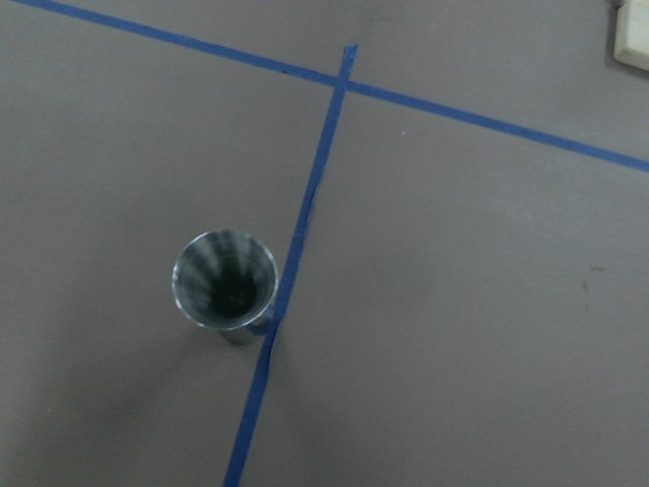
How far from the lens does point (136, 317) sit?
1.062ft

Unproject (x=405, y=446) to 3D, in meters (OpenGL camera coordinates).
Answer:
(0.054, -0.135, -0.316)

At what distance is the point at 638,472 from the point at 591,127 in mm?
270

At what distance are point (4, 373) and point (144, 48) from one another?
0.867 ft

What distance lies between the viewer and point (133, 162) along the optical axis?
1.166 ft

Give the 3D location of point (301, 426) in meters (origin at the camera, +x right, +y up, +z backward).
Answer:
(-0.015, -0.120, -0.313)

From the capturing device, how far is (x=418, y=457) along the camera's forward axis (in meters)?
0.315

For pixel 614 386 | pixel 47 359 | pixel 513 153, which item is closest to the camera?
pixel 47 359

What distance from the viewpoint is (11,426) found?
298mm

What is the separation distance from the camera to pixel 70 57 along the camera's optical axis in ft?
1.233

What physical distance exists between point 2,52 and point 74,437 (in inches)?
11.89

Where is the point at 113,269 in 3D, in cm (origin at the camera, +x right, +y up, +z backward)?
(-14.9, -1.6, -33.2)

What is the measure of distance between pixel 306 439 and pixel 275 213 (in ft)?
0.526

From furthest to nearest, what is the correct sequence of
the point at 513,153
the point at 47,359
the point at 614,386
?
the point at 513,153
the point at 614,386
the point at 47,359

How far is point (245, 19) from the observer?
0.400m

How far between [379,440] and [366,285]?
0.347 feet

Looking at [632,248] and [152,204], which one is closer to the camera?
[152,204]

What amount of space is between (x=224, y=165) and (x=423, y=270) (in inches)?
6.71

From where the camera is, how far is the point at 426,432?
320 millimetres

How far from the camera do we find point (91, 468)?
0.295 m

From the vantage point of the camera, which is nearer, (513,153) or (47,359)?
(47,359)

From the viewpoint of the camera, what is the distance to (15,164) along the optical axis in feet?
1.142
